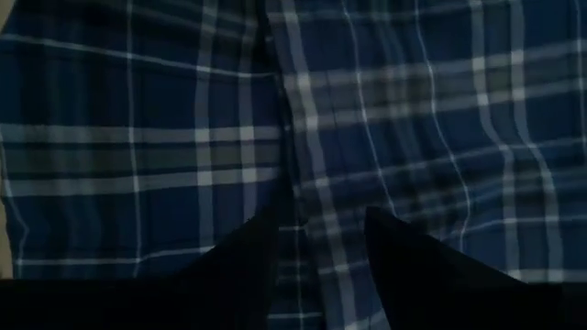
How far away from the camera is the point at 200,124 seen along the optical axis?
0.459 ft

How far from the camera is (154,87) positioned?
0.433 feet

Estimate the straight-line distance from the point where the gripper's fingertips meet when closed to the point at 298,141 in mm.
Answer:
43

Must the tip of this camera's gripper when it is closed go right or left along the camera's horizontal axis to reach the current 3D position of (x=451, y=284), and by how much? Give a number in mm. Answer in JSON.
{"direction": "right", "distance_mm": 20}

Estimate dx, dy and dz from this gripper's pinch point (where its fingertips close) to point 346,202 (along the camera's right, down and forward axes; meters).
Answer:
(0.014, -0.001, 0.033)

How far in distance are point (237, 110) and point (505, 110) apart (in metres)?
0.143

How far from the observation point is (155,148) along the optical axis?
0.444 ft

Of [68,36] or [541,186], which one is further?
[541,186]

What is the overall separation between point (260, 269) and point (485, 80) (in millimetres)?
155

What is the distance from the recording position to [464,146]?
0.509ft

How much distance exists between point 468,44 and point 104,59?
0.174 metres

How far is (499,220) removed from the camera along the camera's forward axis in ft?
0.519

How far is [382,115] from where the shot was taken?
148 mm

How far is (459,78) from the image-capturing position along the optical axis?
155 mm

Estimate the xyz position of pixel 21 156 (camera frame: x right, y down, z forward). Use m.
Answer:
(-0.113, -0.004, 0.122)

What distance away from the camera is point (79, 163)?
128mm

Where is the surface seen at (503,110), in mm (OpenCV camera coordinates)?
(113, -30, 160)

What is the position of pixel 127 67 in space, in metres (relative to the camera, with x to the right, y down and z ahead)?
(-0.072, -0.043, 0.128)

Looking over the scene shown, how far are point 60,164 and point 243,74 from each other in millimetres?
89

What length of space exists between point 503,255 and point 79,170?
0.699 ft

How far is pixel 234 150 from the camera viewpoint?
0.474ft

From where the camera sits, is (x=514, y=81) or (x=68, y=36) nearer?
(x=68, y=36)

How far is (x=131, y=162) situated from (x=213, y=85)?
5.1cm

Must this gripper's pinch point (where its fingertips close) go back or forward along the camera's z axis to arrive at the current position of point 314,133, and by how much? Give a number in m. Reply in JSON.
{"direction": "forward", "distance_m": 0.030}
